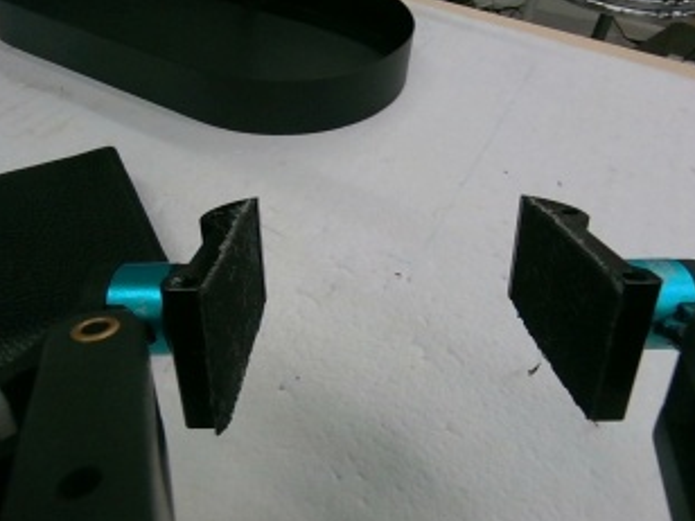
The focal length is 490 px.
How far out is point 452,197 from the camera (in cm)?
22.3

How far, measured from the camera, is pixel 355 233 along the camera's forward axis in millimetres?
203

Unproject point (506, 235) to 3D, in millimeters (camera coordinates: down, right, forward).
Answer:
(-10, 67, 207)

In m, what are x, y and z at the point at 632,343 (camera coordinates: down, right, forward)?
(0.013, 0.043, 0.074)

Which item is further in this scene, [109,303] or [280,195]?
[280,195]

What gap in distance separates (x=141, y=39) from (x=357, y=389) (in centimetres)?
27.6

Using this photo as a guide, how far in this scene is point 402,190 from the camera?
8.79 inches

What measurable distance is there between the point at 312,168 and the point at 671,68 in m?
0.29

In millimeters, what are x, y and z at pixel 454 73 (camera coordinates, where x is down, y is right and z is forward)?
(-116, 67, 304)

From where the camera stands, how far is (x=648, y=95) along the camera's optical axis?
0.30 m

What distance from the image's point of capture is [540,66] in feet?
1.04

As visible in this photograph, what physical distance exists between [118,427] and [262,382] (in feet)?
0.33

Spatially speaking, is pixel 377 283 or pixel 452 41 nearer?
pixel 377 283

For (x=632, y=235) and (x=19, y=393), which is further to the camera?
(x=632, y=235)

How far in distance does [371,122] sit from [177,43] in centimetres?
14.7

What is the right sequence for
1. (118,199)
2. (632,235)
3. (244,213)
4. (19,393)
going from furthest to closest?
(632,235) → (118,199) → (244,213) → (19,393)

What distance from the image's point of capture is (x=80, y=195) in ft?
0.60

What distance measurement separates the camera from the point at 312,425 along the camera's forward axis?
147mm

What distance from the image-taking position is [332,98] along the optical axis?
240 millimetres

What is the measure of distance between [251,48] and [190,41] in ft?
0.13

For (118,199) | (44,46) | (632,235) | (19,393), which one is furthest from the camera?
(44,46)

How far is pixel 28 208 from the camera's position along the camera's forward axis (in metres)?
0.18

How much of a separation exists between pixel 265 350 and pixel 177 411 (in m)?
0.03
